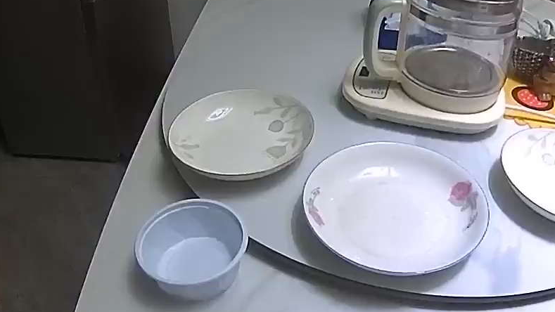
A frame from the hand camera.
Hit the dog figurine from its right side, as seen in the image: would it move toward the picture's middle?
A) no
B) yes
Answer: B
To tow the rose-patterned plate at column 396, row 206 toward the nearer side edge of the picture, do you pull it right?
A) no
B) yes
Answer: B
